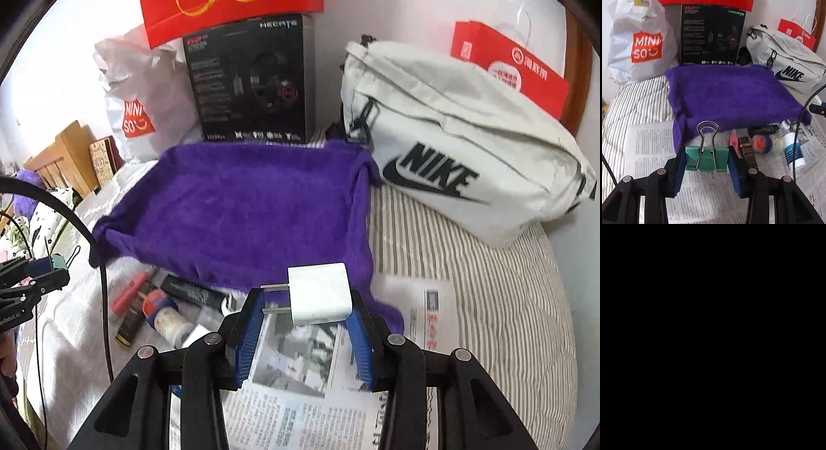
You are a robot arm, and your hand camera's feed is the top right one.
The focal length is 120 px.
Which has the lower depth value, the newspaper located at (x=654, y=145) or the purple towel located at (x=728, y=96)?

The closer one is the newspaper.

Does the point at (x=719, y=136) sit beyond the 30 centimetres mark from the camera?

no

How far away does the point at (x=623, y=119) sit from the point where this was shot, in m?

I'd say 0.218 metres.

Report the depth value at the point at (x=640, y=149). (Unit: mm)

I'd estimate 176 millimetres.

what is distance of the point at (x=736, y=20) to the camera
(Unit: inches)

I'd say 11.9 inches.

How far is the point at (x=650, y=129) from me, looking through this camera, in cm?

Approximately 20.8 centimetres.

